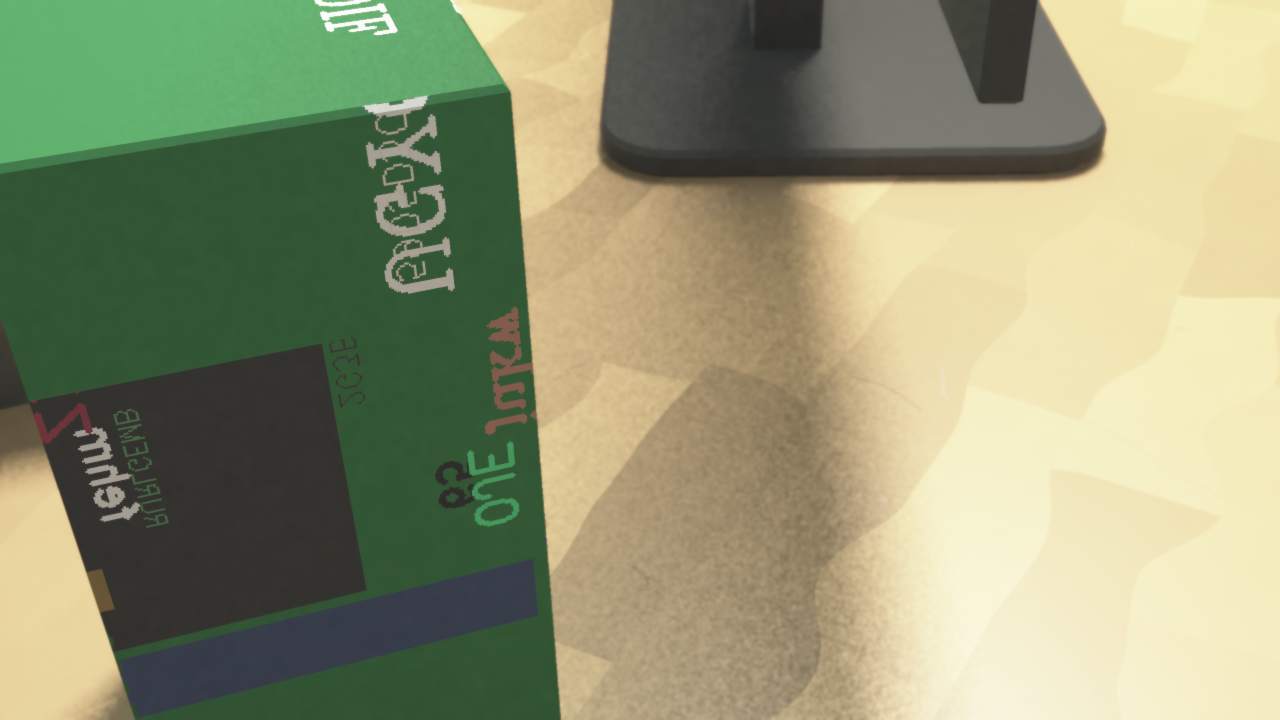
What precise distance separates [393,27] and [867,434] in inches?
8.07

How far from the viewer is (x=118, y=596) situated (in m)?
0.191

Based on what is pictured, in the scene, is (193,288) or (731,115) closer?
(193,288)

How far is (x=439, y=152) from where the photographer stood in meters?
0.171

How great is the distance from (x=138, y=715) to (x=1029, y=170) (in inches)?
13.64

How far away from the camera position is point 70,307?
0.166 meters

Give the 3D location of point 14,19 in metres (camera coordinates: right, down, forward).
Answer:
(-0.082, -0.045, 0.189)

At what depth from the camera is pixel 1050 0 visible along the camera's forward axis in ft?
1.937

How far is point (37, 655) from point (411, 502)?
0.149 metres

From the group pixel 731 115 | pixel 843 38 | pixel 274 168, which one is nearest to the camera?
pixel 274 168

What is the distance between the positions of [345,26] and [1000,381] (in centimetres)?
23.7

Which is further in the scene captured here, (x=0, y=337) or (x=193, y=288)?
(x=0, y=337)

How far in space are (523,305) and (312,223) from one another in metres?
0.030

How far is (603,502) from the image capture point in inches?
13.37

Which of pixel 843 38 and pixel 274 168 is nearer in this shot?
pixel 274 168

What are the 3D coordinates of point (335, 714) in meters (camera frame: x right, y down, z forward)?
(-0.046, 0.053, 0.215)

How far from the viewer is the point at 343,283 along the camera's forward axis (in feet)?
0.577

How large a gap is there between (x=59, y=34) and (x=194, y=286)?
4.3 cm

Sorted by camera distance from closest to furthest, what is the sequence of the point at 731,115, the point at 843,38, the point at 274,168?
1. the point at 274,168
2. the point at 731,115
3. the point at 843,38

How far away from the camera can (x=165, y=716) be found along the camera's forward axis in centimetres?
20.5

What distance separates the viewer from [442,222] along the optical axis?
0.176 meters

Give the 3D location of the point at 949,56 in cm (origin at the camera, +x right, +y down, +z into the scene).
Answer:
(11.3, -11.0, 52.2)

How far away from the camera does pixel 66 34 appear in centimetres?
18.5
